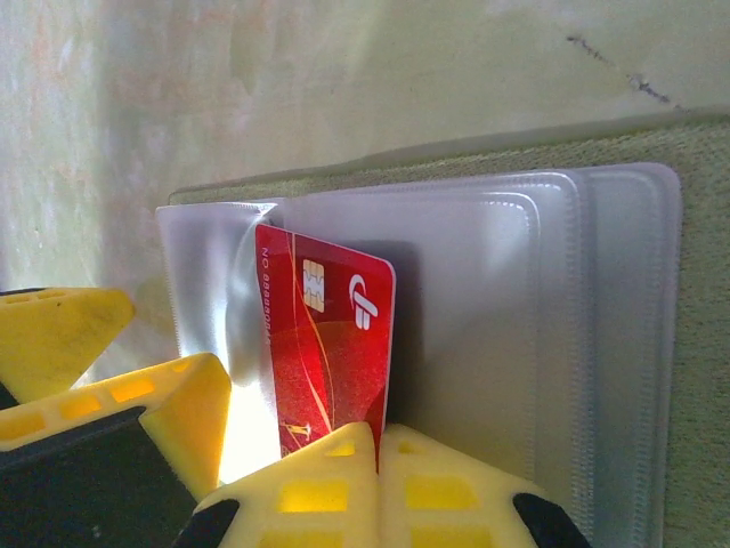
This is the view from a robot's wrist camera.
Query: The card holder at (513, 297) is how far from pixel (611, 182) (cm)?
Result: 2.5 centimeters
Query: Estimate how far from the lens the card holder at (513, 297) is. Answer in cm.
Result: 7.9 centimeters
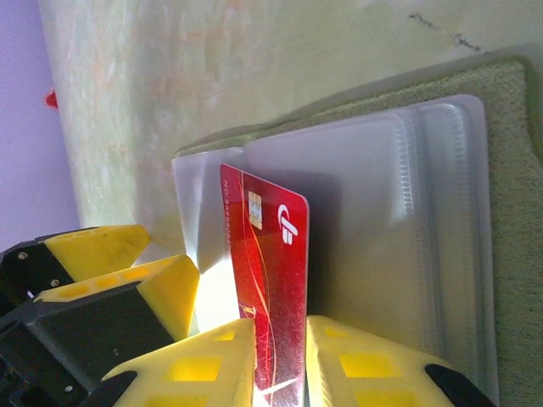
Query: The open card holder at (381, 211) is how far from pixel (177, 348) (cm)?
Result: 6.0 centimeters
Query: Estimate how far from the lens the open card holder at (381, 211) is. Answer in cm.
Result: 8.7 centimeters
